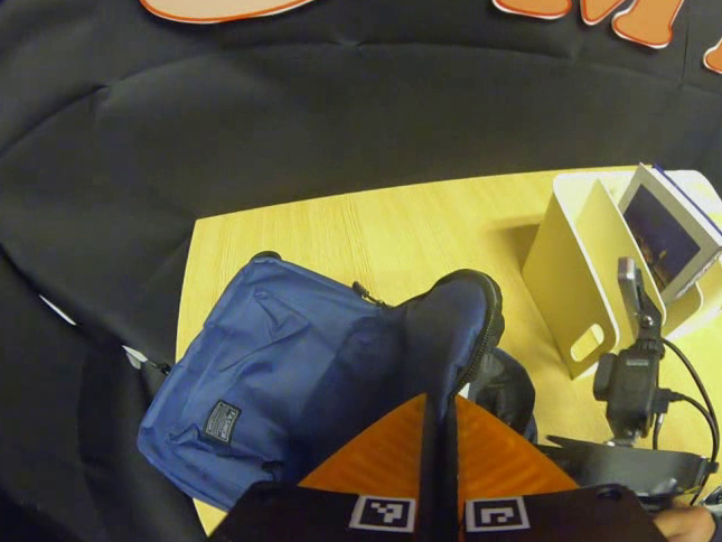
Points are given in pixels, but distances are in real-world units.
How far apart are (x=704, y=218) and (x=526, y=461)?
38.5cm

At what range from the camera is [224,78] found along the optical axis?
39.5 centimetres

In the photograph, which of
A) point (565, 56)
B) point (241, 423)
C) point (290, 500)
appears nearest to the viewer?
point (290, 500)

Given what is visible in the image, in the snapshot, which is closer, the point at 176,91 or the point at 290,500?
the point at 290,500

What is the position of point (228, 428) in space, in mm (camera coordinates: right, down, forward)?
(-142, 179, 316)

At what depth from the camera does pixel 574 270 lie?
0.381 metres

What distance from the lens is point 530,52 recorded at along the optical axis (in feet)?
1.242

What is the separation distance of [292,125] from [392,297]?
0.328 m

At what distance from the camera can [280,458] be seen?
12.29 inches

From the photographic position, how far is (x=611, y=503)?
0.169ft

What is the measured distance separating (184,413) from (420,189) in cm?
56.9

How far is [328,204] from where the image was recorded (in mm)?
647

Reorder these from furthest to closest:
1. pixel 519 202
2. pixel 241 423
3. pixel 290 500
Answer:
pixel 519 202 → pixel 241 423 → pixel 290 500

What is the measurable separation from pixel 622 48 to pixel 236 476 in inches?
32.89

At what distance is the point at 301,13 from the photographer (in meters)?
0.320

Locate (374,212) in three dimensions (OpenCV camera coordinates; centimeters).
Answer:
(2.2, -11.8, 63.0)

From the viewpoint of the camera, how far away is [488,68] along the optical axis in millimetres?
411

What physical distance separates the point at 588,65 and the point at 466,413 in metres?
0.601

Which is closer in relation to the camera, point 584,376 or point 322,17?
point 322,17

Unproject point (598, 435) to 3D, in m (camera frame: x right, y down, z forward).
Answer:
(0.306, 0.265, 0.361)

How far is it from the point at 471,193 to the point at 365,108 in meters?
0.290

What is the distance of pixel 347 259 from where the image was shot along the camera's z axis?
22.65 inches
